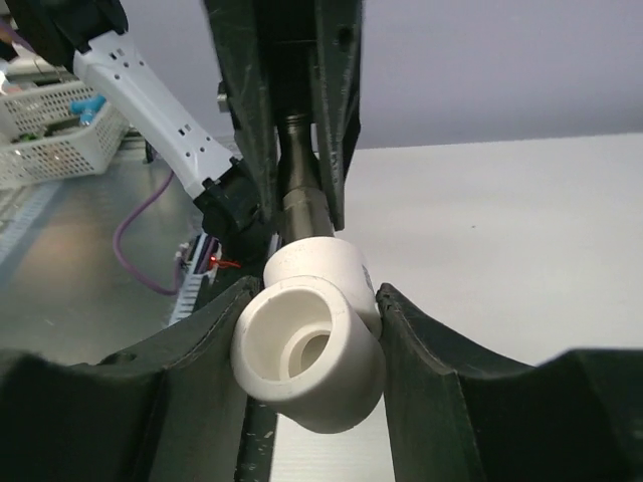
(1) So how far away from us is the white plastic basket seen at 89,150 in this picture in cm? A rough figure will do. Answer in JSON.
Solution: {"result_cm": 73}
